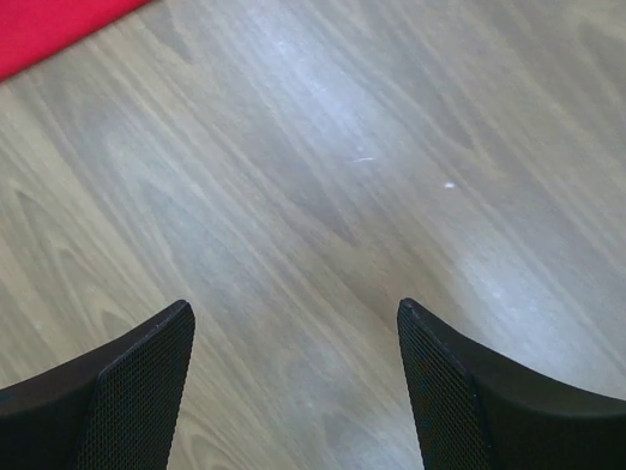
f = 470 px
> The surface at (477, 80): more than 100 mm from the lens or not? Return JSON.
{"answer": true}
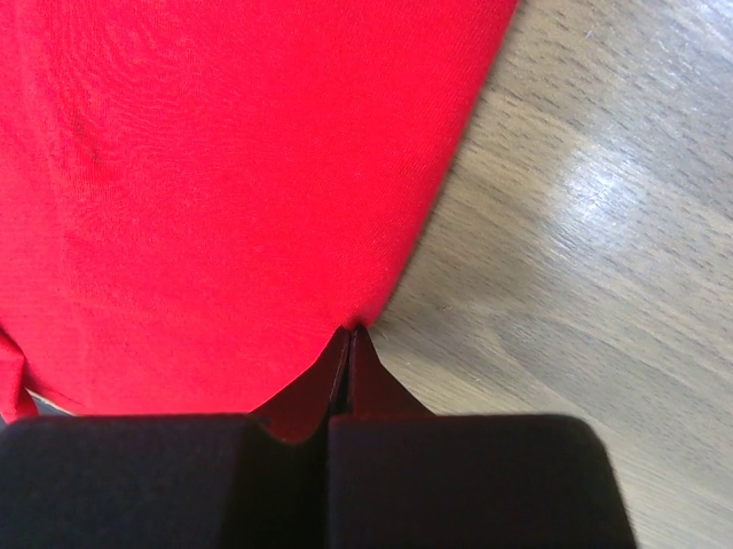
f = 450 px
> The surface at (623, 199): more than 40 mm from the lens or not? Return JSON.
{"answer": true}
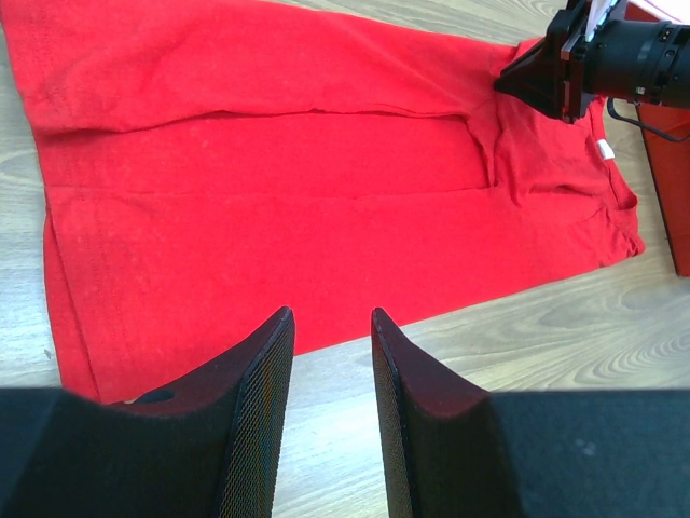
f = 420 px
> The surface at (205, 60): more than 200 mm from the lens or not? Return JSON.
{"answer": true}
